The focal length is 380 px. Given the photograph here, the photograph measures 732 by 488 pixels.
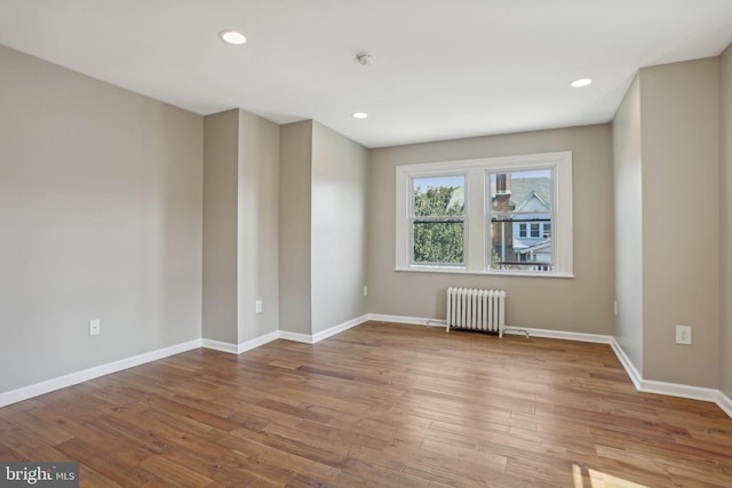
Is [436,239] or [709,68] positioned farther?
[436,239]

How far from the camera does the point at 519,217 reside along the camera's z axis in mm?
4590

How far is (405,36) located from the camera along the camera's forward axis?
7.80ft

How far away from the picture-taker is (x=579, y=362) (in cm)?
346

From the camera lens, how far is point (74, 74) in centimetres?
288

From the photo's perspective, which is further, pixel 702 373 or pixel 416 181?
pixel 416 181

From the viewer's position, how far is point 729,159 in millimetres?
2447

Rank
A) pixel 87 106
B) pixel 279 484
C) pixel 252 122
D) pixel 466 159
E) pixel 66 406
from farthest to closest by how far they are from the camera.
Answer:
pixel 466 159 > pixel 252 122 > pixel 87 106 > pixel 66 406 > pixel 279 484

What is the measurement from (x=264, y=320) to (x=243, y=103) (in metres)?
2.24

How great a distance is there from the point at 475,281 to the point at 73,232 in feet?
13.5

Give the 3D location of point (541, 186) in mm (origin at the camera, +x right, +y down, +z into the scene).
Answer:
(2107, -686, 4500)

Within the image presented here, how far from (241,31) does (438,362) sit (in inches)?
119

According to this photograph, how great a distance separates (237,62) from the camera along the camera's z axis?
9.00 ft

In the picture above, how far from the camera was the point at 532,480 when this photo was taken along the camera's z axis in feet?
5.80

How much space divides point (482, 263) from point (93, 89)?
4.30 metres

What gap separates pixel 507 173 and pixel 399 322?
2.39m

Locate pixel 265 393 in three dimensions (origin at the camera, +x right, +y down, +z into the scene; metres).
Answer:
(-0.74, 1.10, 2.76)

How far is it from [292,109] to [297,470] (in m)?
3.14

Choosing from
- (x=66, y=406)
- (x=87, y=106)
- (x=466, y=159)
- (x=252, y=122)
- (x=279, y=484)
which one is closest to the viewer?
(x=279, y=484)

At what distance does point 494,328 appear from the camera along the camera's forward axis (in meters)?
4.45

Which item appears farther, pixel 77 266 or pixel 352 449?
pixel 77 266

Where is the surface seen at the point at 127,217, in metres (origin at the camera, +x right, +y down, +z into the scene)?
(-2.07, -0.23, 3.26)

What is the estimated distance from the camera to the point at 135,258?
3324mm
